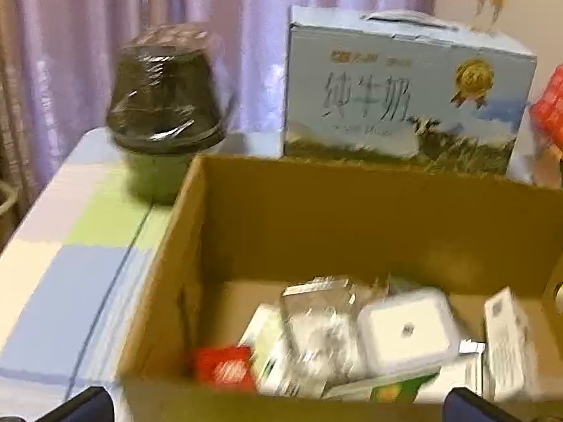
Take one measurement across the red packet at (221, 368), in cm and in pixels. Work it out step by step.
Actual span ≈ 4.1 cm
Opposite edges: (193, 368), (252, 368)
Apparent span = 252 - 193 = 59 px
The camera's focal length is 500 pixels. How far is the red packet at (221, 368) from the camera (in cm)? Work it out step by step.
Distance from the camera = focal length * actual span / apparent span = 500 * 4.1 / 59 = 34.7 cm
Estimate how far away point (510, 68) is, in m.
0.48
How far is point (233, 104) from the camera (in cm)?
59.3
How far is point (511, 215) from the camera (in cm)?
39.4
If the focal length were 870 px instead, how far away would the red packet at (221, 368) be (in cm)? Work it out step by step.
Distance from the camera = focal length * actual span / apparent span = 870 * 4.1 / 59 = 60.5 cm
